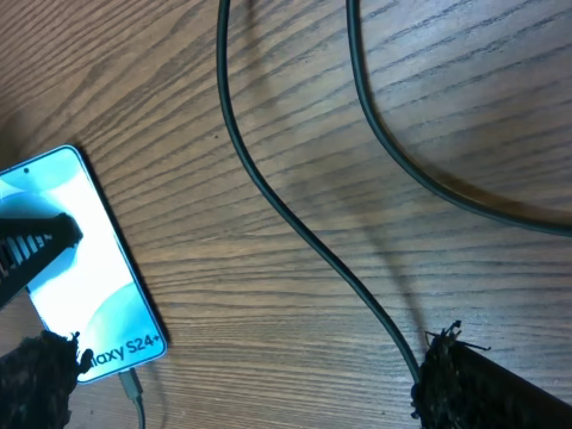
Q1. Tell me how to nudge the arm so it's aiming right at the charger seen at column 222, row 60. Report lengths in centimeters. Just the number. Count left and up as positive.
A1. (1.5, 6.1)

Q2. How far in the gripper's pointing direction does the charger seen at column 222, row 60 lie beyond the fingertips? Report lengths in centimeters. Just the number.
A2. 12.0

